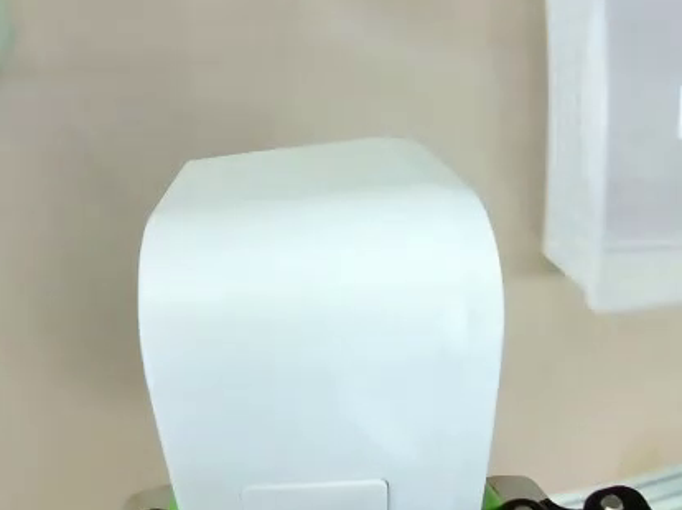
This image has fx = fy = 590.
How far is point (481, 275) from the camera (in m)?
0.076
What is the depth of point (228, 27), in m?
0.295
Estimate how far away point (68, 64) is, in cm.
29.5
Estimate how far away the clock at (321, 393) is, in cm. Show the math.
Physical span ≈ 4.9 cm
Edge pixels: (152, 402), (498, 385)
Span in pixels = √((498 − 152)² + (402 − 385)²) = 346 px
Depth = focal length × physical span ÷ span in pixels = 590 × 4.9 ÷ 346 = 8.4 cm
